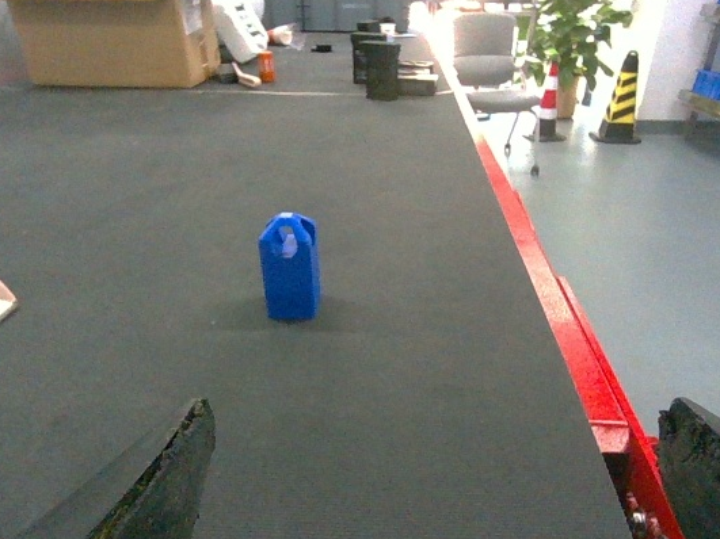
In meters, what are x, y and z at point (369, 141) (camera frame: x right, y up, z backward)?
(0.019, 0.247, -1.060)

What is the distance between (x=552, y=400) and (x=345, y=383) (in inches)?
6.41

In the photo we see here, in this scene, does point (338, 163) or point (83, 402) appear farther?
point (338, 163)

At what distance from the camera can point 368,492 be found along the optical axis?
339 mm

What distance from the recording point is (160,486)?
0.078 metres

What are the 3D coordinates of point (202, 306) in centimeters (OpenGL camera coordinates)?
(-15.3, -3.7, -53.4)

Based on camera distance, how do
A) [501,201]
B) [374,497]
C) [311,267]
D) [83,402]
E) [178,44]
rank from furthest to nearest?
[178,44] > [501,201] > [311,267] > [83,402] > [374,497]

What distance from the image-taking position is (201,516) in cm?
32.6

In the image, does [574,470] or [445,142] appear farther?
[445,142]

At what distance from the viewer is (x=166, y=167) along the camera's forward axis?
935 mm

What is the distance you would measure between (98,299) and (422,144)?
67.5 cm

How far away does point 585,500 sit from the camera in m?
0.330

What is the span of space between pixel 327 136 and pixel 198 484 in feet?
3.422

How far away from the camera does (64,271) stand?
608 millimetres

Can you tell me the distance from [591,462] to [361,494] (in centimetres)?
15.9

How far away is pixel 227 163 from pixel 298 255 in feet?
1.737

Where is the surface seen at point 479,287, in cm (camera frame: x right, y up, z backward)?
(12.6, -2.0, -56.6)

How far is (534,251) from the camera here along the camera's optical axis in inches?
25.16

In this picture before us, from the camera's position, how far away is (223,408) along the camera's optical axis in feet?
1.339

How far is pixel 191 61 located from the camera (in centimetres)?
152.6

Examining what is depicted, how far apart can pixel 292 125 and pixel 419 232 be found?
0.580 meters

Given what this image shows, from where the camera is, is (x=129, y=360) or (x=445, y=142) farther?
(x=445, y=142)

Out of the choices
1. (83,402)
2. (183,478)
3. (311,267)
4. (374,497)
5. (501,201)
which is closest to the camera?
(183,478)
